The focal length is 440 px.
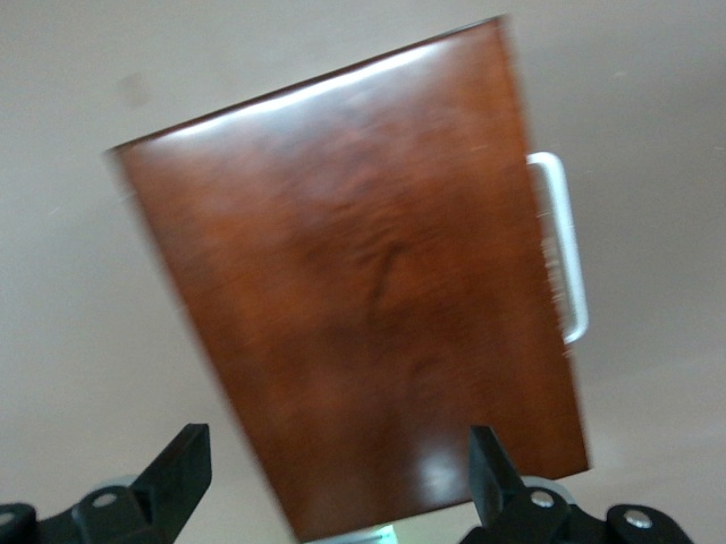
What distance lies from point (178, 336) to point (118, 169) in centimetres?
30.5

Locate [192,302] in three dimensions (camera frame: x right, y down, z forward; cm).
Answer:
(-12.0, 1.7, 30.2)

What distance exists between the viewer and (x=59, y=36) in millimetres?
438

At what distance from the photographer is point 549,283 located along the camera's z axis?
0.302 meters

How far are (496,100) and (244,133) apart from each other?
0.510 feet

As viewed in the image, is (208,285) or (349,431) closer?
(208,285)

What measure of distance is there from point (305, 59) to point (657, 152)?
392mm

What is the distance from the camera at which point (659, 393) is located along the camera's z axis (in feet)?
1.871

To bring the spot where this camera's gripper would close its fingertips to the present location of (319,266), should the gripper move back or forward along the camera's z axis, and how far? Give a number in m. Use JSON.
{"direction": "forward", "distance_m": 0.132}

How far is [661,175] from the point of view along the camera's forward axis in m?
0.485

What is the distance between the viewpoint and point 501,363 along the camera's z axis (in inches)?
12.61

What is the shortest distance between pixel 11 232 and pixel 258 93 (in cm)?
32.7

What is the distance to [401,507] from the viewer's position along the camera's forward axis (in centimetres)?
36.0

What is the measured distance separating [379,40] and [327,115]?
0.752ft

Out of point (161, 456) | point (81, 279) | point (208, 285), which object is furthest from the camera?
point (81, 279)

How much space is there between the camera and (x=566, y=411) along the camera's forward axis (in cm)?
33.4

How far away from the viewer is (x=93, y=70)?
0.448 meters

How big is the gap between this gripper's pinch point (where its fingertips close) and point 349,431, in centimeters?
18.1

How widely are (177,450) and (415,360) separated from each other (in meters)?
0.208

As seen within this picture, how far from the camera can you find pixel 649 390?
568 millimetres

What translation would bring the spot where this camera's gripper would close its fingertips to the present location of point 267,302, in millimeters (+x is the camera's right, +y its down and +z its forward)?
(-58, -45, 139)

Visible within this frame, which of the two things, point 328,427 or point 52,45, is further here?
point 52,45

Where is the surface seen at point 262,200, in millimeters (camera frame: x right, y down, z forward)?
(-67, -49, 282)

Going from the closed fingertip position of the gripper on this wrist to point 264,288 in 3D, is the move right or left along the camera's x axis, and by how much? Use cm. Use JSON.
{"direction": "left", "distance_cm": 5.9}

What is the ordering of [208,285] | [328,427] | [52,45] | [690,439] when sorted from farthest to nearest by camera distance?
[690,439], [52,45], [328,427], [208,285]

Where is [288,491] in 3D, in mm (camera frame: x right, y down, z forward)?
(-63, 173, 352)

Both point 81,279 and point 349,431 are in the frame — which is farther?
point 81,279
